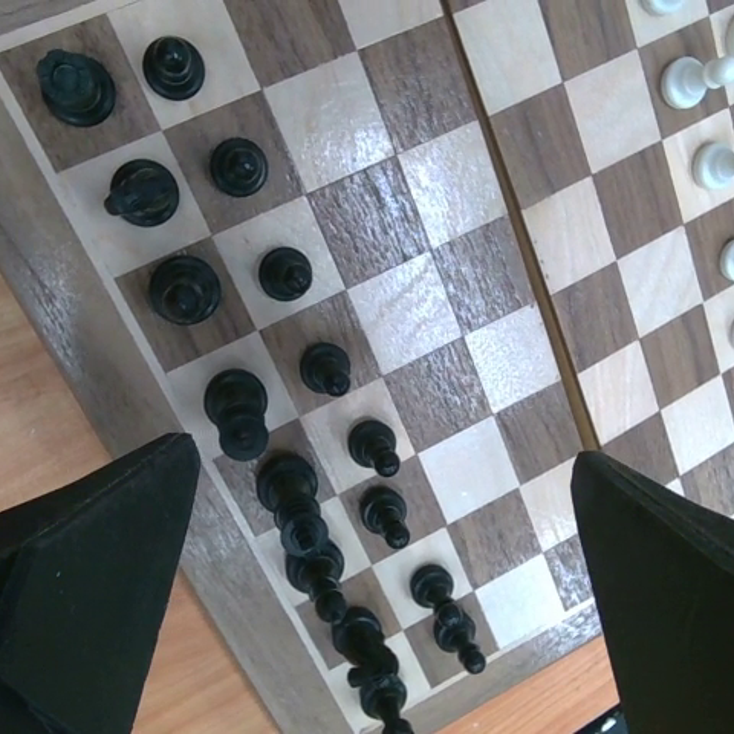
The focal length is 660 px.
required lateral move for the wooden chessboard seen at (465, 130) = right
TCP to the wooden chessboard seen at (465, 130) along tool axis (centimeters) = 10.5
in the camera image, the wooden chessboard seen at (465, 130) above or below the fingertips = above
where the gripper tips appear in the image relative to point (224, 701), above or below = above
